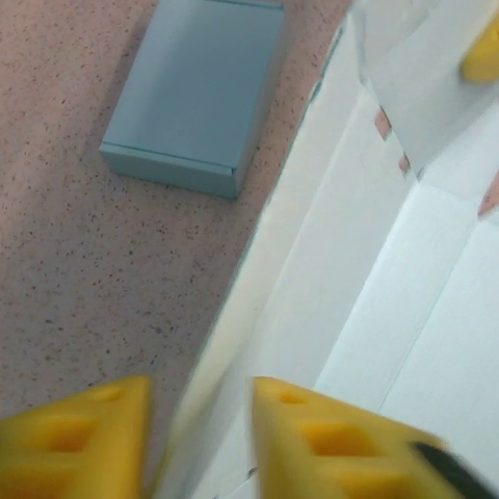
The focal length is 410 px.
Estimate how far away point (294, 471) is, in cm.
5.6
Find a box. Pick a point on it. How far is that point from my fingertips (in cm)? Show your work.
Where the fingertips would meet: at (200, 397), depth ≈ 9.3 cm
Box: at (185, 129), depth ≈ 28.8 cm
Forward = object depth − fingertip depth = 28.8 − 9.3 = 19.5 cm
Right of the fingertips ≈ -0.8 cm
Down from the fingertips ≈ -11.9 cm
Straight-line distance = √(forward² + right² + down²) = √(19.5² + (-0.8)² + (-11.9)²) = 22.9 cm
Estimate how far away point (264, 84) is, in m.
0.295
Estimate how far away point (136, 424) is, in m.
0.076
